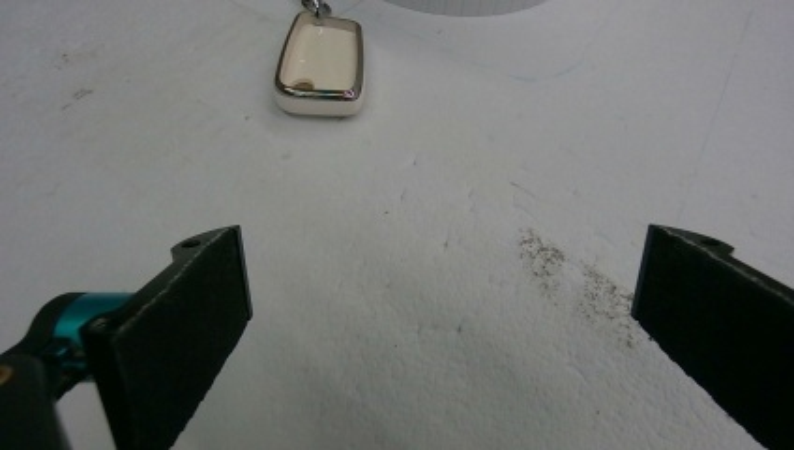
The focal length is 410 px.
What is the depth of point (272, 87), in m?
0.198
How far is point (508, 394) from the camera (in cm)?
12.8
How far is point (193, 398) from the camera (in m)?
0.069
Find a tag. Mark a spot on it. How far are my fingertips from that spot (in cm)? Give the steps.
Where the fingertips would meet: at (428, 256), depth: about 11.2 cm
Tag: at (319, 64), depth: about 19.4 cm
Ahead = object depth - fingertip depth = 19.4 - 11.2 = 8.2 cm
Right of the fingertips: about -4.5 cm
Down from the fingertips: about -8.5 cm
Distance = sqrt(ahead^2 + right^2 + down^2) = sqrt(8.2^2 + (-4.5)^2 + (-8.5)^2) = 12.6 cm
